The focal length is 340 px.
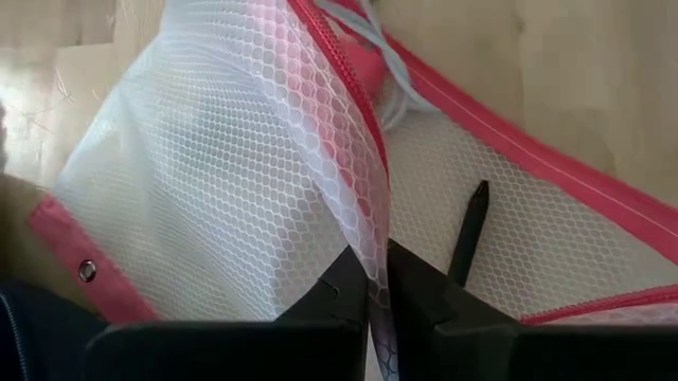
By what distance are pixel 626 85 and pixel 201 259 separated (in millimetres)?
259

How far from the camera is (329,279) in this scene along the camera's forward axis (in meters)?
0.074

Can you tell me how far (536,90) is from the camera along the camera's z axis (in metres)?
0.197

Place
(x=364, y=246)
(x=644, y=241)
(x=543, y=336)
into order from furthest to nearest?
(x=644, y=241) > (x=364, y=246) > (x=543, y=336)

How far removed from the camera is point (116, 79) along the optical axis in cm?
23.5

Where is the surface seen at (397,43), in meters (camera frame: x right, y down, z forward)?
(0.034, -0.092, 0.210)

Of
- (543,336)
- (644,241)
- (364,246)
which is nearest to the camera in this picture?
(543,336)

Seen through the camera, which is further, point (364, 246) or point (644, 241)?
point (644, 241)

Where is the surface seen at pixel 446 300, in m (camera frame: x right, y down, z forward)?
(0.020, 0.021, 0.067)

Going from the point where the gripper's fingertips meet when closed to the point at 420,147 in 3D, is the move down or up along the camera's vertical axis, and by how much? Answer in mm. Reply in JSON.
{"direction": "up", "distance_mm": 46}

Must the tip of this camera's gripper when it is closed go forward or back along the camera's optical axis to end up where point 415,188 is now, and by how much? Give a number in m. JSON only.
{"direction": "forward", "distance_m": 0.088}

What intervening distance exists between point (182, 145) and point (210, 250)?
6.2 cm

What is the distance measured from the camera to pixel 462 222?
0.190 metres

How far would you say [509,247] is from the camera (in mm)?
183

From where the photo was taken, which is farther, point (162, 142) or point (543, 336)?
point (162, 142)

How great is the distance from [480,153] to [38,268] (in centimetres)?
28.6

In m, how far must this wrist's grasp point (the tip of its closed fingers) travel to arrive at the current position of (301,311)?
0.052

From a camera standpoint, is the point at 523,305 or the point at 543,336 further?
the point at 523,305

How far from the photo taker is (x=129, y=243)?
0.693 ft

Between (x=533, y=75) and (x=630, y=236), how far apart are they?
10.1cm

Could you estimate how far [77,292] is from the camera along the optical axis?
0.215 m

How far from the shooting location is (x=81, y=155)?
0.737 ft

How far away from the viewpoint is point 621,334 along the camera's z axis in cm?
3.5

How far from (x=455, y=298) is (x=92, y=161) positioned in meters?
0.245

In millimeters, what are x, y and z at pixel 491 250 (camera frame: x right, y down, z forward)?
(81, 31, 185)

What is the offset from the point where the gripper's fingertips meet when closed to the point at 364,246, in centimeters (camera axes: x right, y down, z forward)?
(-0.4, -0.6, -2.4)

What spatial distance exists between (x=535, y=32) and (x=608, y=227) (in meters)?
0.119
